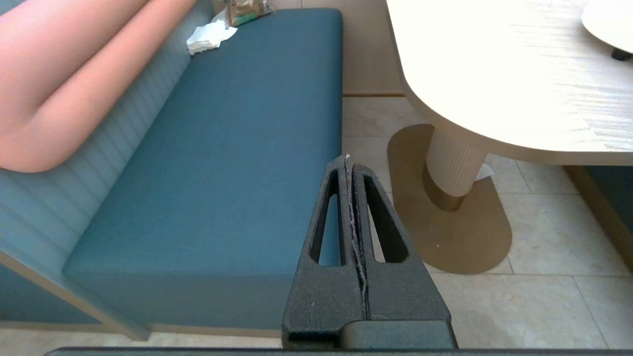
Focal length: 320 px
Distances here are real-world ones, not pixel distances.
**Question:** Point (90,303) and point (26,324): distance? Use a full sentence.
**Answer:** Between point (90,303) and point (26,324), the distance is 46.6 cm.

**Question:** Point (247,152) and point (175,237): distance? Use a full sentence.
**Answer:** Between point (247,152) and point (175,237), the distance is 25.1 cm.

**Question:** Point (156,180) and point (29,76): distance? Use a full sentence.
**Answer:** Between point (156,180) and point (29,76), the distance is 28.4 cm.

